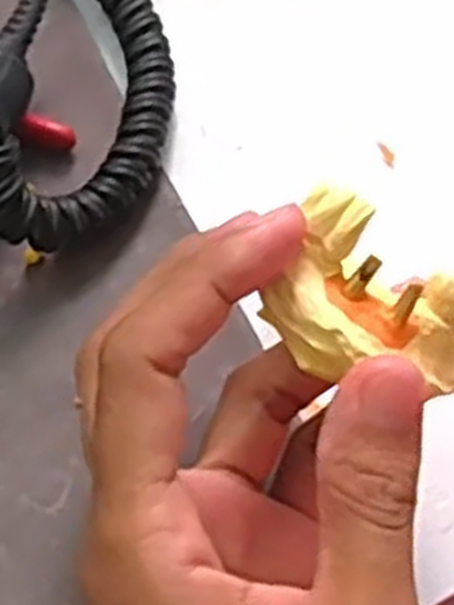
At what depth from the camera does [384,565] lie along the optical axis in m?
0.205

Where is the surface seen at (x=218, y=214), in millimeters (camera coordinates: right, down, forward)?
(-2, -26, 309)

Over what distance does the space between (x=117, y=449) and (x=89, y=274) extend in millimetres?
100

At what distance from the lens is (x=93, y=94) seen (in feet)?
1.063

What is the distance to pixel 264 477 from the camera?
0.835ft

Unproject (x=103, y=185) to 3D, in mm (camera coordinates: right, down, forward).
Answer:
(-35, -33, 297)

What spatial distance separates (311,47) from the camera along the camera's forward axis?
33.9 centimetres

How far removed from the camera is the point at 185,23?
342 millimetres

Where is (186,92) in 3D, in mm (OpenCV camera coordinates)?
(-13, -66, 330)

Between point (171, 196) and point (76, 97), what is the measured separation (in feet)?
0.151

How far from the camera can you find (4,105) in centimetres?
28.2

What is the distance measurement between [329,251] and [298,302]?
1.3 centimetres

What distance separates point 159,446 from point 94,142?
0.134 metres

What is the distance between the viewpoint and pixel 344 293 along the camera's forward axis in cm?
22.1

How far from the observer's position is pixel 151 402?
210 mm

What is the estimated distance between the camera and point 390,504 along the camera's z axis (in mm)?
208
